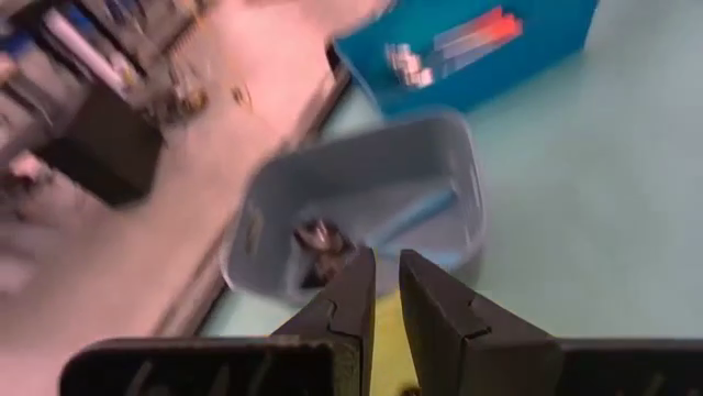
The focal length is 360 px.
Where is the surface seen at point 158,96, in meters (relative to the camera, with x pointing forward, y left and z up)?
(2.959, 1.641, 0.878)

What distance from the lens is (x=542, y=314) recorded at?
25.0 centimetres

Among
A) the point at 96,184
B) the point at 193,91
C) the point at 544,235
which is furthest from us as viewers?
the point at 193,91

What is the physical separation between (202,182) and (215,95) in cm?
93.8

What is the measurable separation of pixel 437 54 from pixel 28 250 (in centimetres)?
299.9

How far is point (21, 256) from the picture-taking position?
91.66 inches

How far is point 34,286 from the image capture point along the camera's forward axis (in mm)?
2077

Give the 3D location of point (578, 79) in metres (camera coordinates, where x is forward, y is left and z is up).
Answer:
(0.363, -0.230, 0.125)

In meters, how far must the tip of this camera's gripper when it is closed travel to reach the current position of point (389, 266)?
0.21

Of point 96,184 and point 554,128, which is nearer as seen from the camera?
point 554,128

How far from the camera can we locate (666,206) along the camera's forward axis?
0.26m

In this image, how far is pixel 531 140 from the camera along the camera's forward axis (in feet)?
1.12

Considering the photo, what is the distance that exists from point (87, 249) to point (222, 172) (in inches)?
37.35

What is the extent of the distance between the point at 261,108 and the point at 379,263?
2216 mm

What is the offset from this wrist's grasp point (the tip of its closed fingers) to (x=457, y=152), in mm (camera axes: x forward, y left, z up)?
(196, -78, 61)

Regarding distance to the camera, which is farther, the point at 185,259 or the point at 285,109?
the point at 285,109

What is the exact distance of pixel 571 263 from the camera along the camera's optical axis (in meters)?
0.26

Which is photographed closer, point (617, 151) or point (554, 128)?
point (617, 151)

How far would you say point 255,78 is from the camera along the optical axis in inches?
103.15

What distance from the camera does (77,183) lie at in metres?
2.02

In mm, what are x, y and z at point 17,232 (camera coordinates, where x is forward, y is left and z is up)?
(2533, 2427, -226)

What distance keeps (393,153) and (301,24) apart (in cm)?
292.4

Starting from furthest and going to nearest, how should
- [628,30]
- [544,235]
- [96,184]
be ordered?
[96,184] > [628,30] > [544,235]

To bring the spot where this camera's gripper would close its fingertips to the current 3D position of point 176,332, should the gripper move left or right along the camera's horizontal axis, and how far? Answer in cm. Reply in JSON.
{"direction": "left", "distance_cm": 18.1}

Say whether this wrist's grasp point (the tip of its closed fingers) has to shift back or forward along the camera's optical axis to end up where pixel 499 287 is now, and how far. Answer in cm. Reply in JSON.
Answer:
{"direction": "forward", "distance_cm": 16.2}

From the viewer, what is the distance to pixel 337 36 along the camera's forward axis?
470 mm

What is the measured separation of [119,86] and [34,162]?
1.04 metres
